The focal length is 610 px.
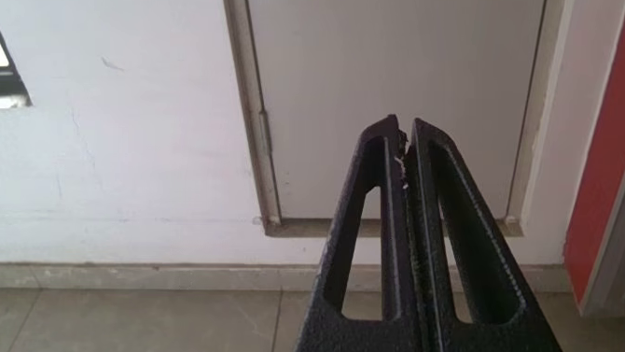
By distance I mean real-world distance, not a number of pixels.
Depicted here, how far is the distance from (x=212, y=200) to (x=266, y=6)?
0.455 m

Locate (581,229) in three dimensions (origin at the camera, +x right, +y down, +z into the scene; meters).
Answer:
(0.530, 0.103, 1.156)

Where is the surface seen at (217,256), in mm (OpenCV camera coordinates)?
(-214, 182, 1414)

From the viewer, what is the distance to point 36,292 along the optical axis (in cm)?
151.2

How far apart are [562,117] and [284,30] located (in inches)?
20.59

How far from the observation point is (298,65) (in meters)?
1.092

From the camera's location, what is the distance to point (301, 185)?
4.214ft

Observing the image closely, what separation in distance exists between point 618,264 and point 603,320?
1.030 ft

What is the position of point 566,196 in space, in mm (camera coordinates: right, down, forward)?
(516, 40, 1191)

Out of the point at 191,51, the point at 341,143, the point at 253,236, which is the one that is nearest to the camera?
the point at 191,51

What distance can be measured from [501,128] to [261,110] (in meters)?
0.462

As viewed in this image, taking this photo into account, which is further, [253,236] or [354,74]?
[253,236]

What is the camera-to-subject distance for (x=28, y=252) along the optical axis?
1466 mm

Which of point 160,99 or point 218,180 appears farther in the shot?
point 218,180

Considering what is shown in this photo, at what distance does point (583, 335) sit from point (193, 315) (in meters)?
0.872

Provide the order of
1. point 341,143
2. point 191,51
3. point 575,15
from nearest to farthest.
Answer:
point 575,15 → point 191,51 → point 341,143

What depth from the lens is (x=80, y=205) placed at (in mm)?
1343

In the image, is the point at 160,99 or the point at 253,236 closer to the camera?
the point at 160,99

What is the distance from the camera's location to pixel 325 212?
1.341 metres

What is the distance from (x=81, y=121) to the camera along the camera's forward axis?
1188mm

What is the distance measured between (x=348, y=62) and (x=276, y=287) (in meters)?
0.607

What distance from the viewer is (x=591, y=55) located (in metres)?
0.984

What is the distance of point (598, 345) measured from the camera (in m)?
1.257
